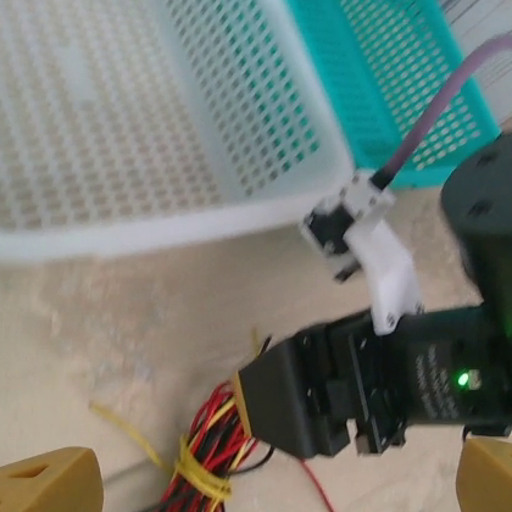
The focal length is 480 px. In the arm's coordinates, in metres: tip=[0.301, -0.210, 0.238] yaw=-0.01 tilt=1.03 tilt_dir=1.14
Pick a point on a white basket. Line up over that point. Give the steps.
White basket: at (68, 122)
Spot straight below the gripper: (44, 492)
Error right in the image: about -0.035 m (measured in the arm's xy plane; from this camera angle, the point appears right of the landing spot)
Error up in the image: about 0.242 m
Image right, in the arm's axes = (cos(yaw), sin(yaw)) = (cos(-0.01), sin(-0.01)) = (1.000, -0.010)
Image up, in the arm's axes = (-sin(yaw), cos(yaw)) = (0.010, 1.000)
Move = error right * image right + error up * image up = -0.035 * (1.000, -0.010) + 0.242 * (0.010, 1.000) = (-0.033, 0.242) m
Target = tip + move = (0.301, -0.210) + (-0.033, 0.242) = (0.268, 0.032) m
Length of the move = sqrt((-0.033)^2 + 0.242^2) = 0.244 m
Lined up already (within 0.02 m)? 0.244 >= 0.02, so no
